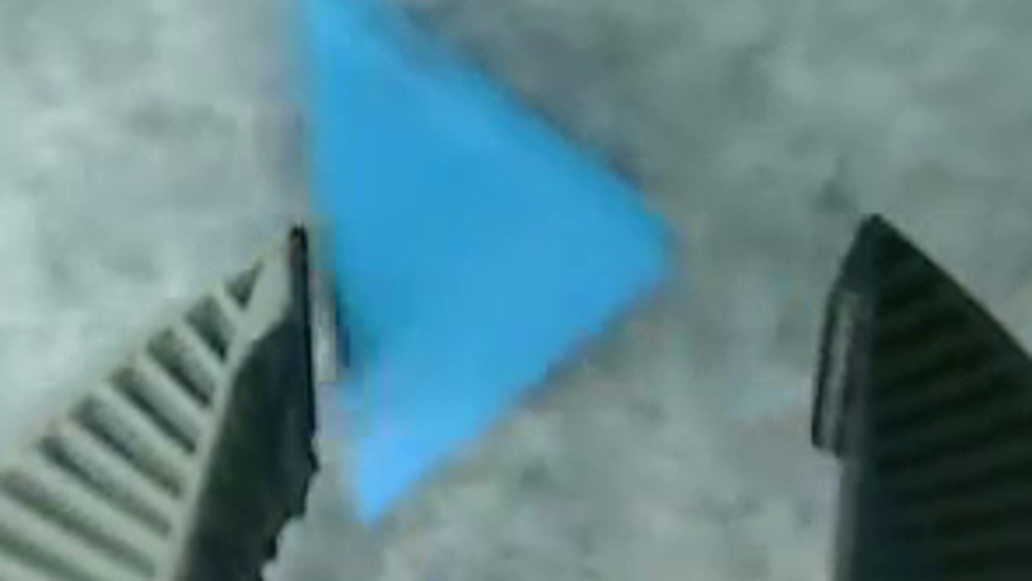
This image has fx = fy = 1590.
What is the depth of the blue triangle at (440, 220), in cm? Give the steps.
Actual size ≈ 2.2 cm
Edges: (327, 236), (635, 195)
Apparent size = √((635 - 327)² + (236 - 195)²) = 311 px
Distance from the camera = focal length · actual size / apparent size = 1590 · 2.2 / 311 = 11.2 cm
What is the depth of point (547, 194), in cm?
11.1
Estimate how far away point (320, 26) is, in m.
0.107
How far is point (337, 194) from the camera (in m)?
0.112
